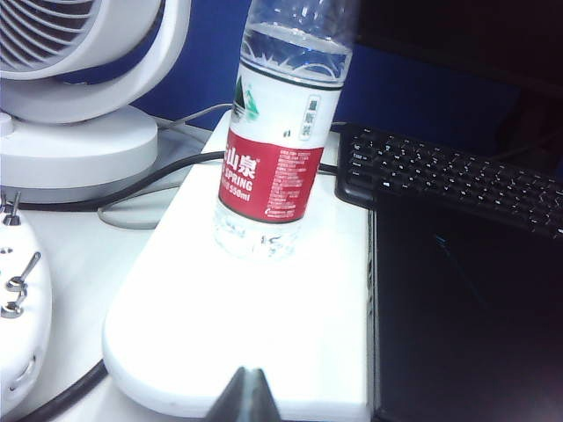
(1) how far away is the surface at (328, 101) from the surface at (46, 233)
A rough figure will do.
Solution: 25 centimetres.
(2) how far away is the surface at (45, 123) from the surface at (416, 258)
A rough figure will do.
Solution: 34 centimetres.
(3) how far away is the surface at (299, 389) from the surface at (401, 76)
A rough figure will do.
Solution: 47 centimetres.
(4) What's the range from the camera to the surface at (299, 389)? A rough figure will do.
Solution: 19 centimetres.
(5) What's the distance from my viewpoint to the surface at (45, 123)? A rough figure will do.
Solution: 37 centimetres.
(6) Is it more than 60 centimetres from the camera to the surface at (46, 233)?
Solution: No.
